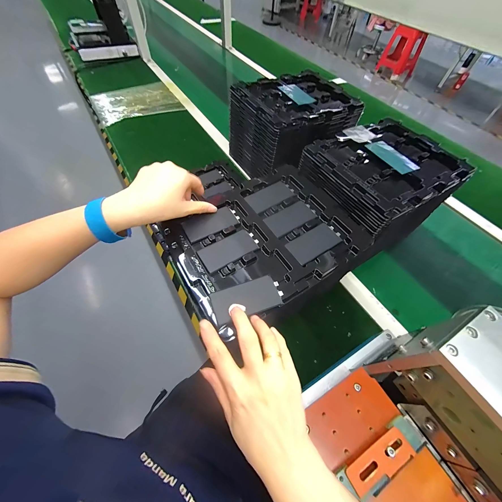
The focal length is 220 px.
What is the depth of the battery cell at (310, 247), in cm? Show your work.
Edge pixels: (293, 256), (333, 231)
Real span: about 7.4 cm
Span in the image = sqrt((333 - 293)^2 + (256 - 231)^2) = 47 px
Distance from the camera = focal length * real span / span in the image = 220 * 7.4 / 47 = 34.6 cm
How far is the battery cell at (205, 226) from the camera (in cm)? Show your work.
Edge pixels: (185, 233), (231, 212)
Real span: about 8.2 cm
Span in the image = sqrt((231 - 185)^2 + (233 - 212)^2) = 51 px
Distance from the camera = focal length * real span / span in the image = 220 * 8.2 / 51 = 35.4 cm
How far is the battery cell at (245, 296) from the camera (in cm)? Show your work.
Edge pixels: (213, 311), (277, 289)
Real span: about 8.7 cm
Span in the image = sqrt((277 - 213)^2 + (311 - 289)^2) = 68 px
Distance from the camera = focal length * real span / span in the image = 220 * 8.7 / 68 = 28.1 cm
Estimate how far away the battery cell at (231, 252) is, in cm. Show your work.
Edge pixels: (202, 264), (252, 238)
Real span: about 8.5 cm
Span in the image = sqrt((252 - 202)^2 + (264 - 238)^2) = 56 px
Distance from the camera = focal length * real span / span in the image = 220 * 8.5 / 56 = 33.4 cm
